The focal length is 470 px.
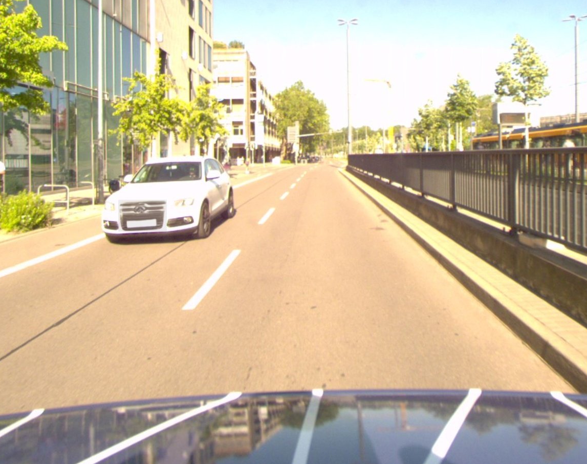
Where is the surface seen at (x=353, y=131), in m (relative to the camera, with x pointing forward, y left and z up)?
(45.35, -6.07, 10.10)

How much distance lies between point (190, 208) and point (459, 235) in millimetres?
4766

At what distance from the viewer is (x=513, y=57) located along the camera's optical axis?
19641 mm

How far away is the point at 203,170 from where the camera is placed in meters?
10.2

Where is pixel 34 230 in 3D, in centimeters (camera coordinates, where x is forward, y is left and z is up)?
(1143, 606, 11)

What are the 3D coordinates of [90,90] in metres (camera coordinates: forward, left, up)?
(22.04, 9.66, 6.80)

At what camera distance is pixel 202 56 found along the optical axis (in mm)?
41850

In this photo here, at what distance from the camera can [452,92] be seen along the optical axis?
29999 millimetres

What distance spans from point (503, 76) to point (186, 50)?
25.9m

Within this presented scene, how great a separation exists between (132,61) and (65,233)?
19.0 metres

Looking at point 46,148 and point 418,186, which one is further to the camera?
point 46,148

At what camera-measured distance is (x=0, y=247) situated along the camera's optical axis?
32.8ft

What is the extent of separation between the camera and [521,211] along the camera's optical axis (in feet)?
16.3

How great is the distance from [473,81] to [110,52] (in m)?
22.1

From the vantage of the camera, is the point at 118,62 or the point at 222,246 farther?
the point at 118,62

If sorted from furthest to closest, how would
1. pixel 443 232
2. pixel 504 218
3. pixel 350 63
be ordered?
pixel 350 63
pixel 443 232
pixel 504 218

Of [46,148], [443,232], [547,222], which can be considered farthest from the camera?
[46,148]

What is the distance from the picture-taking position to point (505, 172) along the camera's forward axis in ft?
17.5

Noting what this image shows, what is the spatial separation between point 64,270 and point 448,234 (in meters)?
6.15

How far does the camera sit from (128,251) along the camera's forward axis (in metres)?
9.11

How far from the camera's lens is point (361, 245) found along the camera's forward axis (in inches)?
336

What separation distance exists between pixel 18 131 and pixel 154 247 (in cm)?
1744

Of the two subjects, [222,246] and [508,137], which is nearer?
[222,246]
